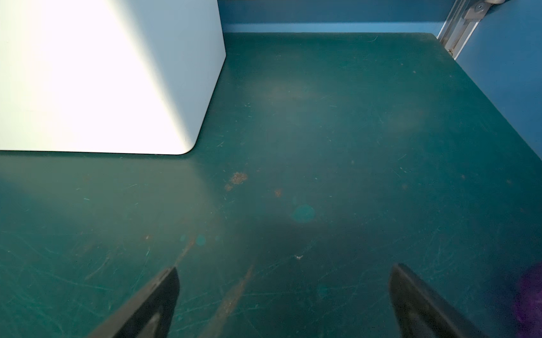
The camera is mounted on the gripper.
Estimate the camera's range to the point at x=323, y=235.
It's about 6.9 in away.

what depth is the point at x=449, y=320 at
It's about 2.5 in away.

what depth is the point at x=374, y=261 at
About 6.4 in from the camera.

